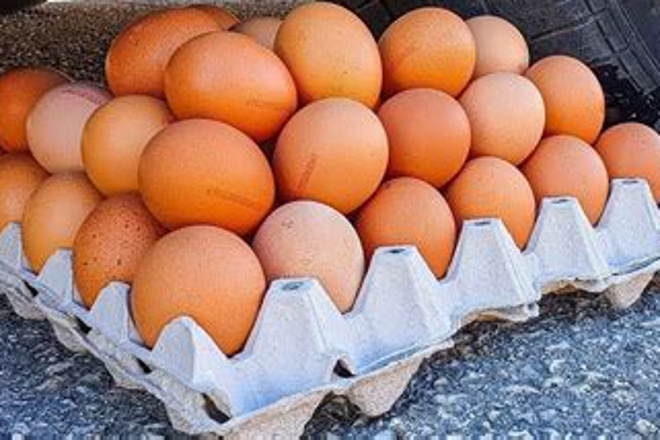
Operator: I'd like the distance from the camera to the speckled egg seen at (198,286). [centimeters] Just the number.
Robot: 61.7
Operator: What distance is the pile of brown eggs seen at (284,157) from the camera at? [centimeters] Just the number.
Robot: 67.0
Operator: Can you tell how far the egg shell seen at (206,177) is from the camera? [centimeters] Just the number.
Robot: 64.1
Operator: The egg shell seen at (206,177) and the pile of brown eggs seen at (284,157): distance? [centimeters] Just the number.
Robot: 4.1
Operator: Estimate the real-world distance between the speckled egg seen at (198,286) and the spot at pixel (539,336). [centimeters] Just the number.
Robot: 16.8
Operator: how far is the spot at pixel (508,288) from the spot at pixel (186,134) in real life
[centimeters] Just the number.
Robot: 14.2
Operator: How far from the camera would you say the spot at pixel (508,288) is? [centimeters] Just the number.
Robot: 68.6
